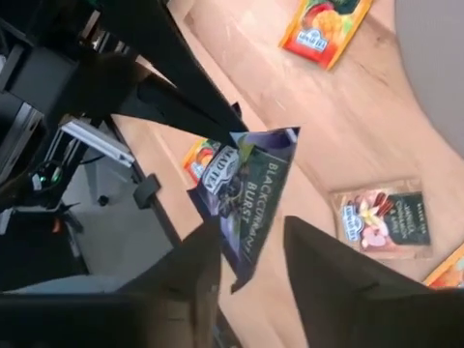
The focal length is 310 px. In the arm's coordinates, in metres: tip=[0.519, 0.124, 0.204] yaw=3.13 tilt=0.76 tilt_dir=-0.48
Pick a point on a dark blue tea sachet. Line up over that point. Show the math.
Dark blue tea sachet: pixel (247, 193)
Where the gripper would land: (267, 225)
Error right in the image ≈ -0.012 m
Error up in the image ≈ 0.011 m
Image right, in the arm's axes = (cos(yaw), sin(yaw)) = (cos(3.13), sin(3.13)) = (-1.000, 0.012)
Image up, in the arm's axes = (-sin(yaw), cos(yaw)) = (-0.012, -1.000)
Move = error right · image right + error up · image up = -0.012 · (-1.000, 0.012) + 0.011 · (-0.012, -1.000) = (0.012, -0.011) m
Target = tip + move = (0.519, 0.124) + (0.012, -0.011) = (0.531, 0.113) m
Distance to move = √(0.012² + (-0.011)²) = 0.016 m
Lined up to begin with (within 0.02 m)? 0.016 < 0.02, so yes
